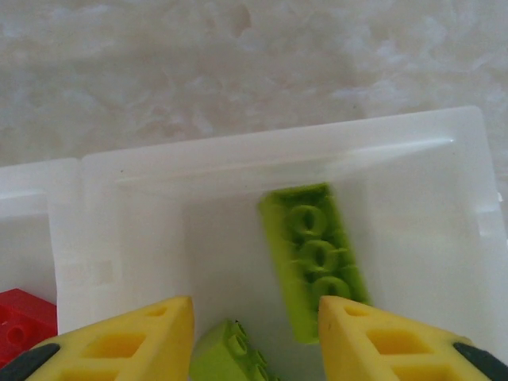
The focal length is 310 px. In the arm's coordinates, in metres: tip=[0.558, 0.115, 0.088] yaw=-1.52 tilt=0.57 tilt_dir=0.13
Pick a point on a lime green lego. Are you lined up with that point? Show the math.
Lime green lego: pixel (313, 255)
Spot straight below the gripper: (261, 276)
Error right in the image ≈ 0.023 m
Error up in the image ≈ 0.013 m
Image right, in the arm's axes = (cos(yaw), sin(yaw)) = (cos(-1.52), sin(-1.52)) = (0.051, -0.999)
Image up, in the arm's axes = (-sin(yaw), cos(yaw)) = (0.999, 0.051)
Move = error right × image right + error up × image up = 0.023 × (0.051, -0.999) + 0.013 × (0.999, 0.051) = (0.014, -0.022) m
Target = tip + move = (0.558, 0.115) + (0.014, -0.022) = (0.572, 0.093) m
Length of the move = √(0.014² + (-0.022)²) = 0.026 m
Lined up (within 0.02 m)? 0.026 ≥ 0.02, so no
